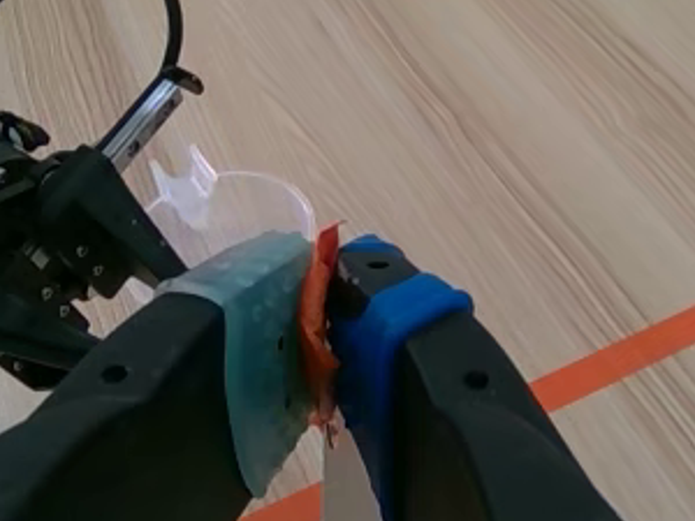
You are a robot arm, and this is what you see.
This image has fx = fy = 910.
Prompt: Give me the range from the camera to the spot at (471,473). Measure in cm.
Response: 7.6 cm.

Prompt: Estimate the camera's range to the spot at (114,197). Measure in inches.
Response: 12.0 in.

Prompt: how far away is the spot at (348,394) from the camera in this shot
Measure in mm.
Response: 116 mm.

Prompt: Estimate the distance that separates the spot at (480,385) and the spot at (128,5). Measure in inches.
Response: 27.2 in.

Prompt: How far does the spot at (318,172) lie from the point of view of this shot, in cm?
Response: 58.9 cm.

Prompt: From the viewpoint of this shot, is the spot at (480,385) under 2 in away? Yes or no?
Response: No.

